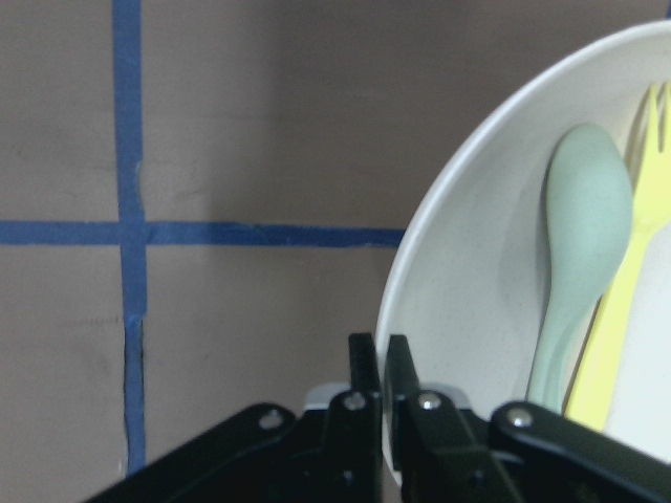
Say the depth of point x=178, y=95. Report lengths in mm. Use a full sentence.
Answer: The camera is separated from point x=178, y=95 by 192 mm.
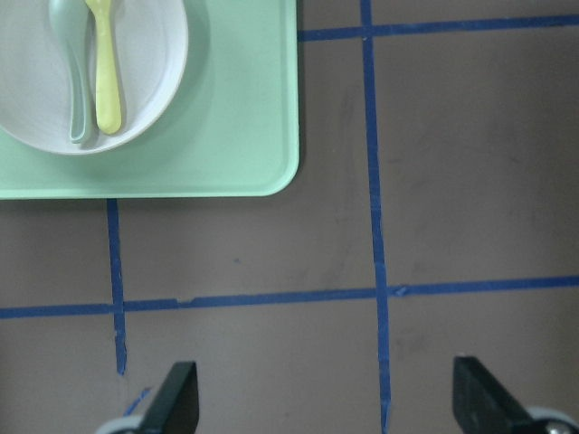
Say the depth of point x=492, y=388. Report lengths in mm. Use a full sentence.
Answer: The camera is separated from point x=492, y=388 by 122 mm.
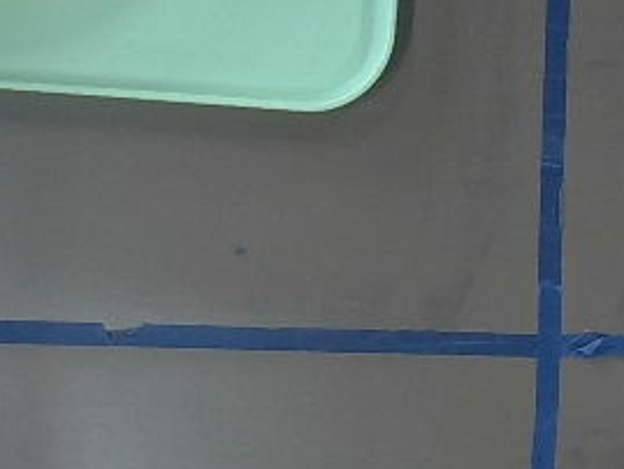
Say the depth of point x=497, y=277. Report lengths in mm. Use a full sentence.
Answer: The camera is separated from point x=497, y=277 by 454 mm.
